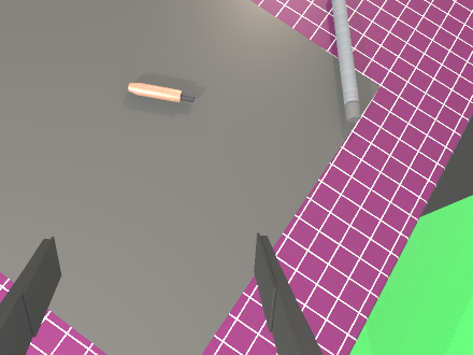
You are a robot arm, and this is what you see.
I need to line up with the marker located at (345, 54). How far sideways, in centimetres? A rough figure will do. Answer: right: 14 cm
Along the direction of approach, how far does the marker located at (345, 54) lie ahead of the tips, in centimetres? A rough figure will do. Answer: approx. 25 cm
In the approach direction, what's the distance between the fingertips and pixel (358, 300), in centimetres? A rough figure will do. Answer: approx. 12 cm
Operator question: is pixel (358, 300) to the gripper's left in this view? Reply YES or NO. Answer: NO
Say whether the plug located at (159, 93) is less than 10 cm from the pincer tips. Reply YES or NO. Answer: NO
